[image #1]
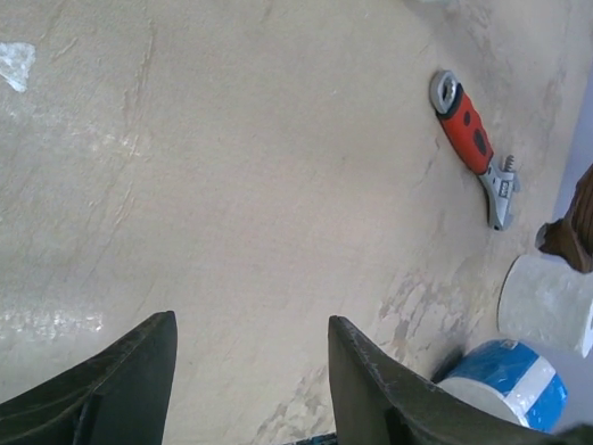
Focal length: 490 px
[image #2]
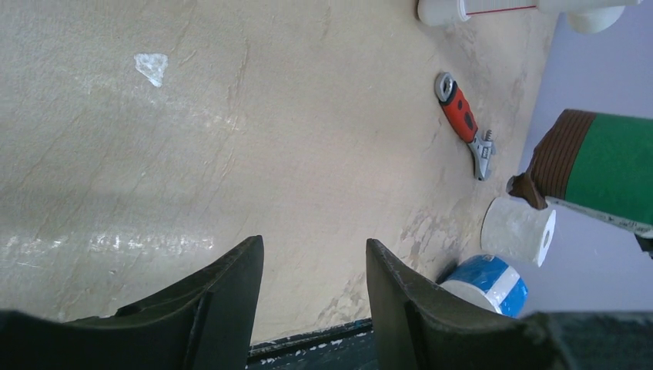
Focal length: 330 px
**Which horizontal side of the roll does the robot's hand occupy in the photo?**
left

